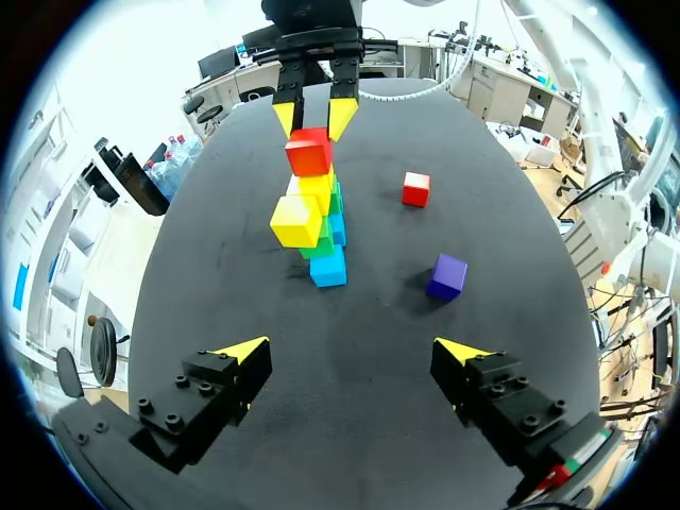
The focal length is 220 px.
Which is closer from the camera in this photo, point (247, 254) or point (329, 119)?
point (329, 119)

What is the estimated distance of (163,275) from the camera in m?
0.26

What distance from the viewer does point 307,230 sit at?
0.16 meters

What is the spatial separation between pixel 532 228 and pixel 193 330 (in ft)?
1.53

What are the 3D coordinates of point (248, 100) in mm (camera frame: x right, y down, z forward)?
(-792, -1235, 1271)

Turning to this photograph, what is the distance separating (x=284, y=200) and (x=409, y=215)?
0.513 feet

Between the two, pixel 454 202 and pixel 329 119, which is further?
pixel 454 202

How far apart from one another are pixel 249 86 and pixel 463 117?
10.352 ft

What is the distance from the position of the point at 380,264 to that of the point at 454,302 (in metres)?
0.09

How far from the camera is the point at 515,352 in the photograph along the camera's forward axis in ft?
0.56

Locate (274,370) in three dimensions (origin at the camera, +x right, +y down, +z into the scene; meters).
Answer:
(-0.073, 0.107, 0.189)

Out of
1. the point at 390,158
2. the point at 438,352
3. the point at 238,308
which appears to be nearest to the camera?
the point at 438,352

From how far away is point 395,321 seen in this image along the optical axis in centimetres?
20.4

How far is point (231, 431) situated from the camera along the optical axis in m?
0.15

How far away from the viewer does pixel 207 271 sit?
0.823 ft

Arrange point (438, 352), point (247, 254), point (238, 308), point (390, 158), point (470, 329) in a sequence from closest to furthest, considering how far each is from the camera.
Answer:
point (438, 352) < point (470, 329) < point (238, 308) < point (247, 254) < point (390, 158)

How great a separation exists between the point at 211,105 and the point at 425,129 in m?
3.36

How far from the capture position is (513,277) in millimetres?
209

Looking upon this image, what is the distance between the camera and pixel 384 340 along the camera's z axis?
196 mm

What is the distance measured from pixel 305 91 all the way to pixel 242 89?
9.223 ft

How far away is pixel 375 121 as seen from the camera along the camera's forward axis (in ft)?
1.27

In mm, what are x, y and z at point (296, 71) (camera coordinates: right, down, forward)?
(-48, -168, 143)

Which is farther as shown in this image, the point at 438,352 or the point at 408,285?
the point at 408,285
